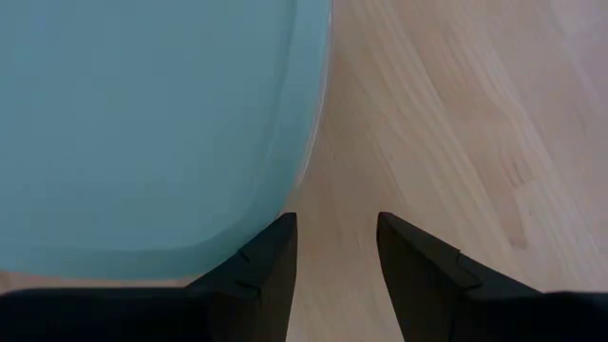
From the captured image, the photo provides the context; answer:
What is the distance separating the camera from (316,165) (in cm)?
16.6

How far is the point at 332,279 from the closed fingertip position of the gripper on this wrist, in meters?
0.062

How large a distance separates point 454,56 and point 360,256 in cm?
12.4

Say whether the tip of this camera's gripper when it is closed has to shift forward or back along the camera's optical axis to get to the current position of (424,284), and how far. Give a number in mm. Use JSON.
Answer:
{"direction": "back", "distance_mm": 39}

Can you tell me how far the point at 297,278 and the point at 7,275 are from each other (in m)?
0.150

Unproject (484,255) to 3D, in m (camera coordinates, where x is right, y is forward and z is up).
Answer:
(0.095, 0.162, -0.043)

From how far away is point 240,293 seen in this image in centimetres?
5.5

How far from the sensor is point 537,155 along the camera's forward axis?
16.9 cm

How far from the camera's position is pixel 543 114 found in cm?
17.1

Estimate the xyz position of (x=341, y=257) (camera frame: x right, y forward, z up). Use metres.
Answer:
(0.019, 0.160, -0.044)

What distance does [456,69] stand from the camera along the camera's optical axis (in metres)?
0.173

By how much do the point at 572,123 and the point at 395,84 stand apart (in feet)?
0.334

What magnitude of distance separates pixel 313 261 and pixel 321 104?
0.084 meters

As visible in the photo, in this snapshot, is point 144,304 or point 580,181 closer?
point 144,304

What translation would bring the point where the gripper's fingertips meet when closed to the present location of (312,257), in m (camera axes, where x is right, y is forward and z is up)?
(-0.007, 0.051, -0.025)

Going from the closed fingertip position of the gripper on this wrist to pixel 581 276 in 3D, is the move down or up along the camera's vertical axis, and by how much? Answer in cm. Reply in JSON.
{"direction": "down", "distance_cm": 3.6}

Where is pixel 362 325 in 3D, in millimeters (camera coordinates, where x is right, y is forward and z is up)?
(29, 157, -78)

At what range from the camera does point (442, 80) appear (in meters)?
0.172

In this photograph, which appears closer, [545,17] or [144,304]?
[144,304]

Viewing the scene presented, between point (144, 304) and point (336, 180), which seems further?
point (336, 180)

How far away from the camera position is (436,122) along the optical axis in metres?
0.169

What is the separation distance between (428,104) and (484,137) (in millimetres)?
35

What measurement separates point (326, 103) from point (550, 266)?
0.486 ft

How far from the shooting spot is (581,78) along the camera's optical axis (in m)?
0.174

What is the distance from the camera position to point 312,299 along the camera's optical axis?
158 millimetres
